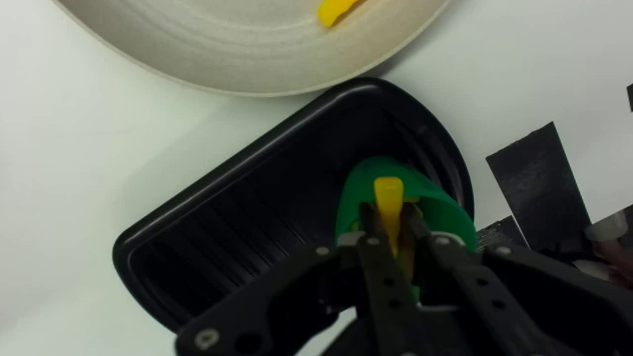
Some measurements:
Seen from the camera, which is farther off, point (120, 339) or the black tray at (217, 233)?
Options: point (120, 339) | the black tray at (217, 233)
point (120, 339)
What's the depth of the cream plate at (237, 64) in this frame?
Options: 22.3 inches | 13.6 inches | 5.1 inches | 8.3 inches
8.3 inches
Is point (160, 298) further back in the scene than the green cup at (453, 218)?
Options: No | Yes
Yes
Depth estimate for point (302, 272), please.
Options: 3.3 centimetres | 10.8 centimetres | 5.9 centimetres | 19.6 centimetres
10.8 centimetres
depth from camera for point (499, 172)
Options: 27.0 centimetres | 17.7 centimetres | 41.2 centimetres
27.0 centimetres
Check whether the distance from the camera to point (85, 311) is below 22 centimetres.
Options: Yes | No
No
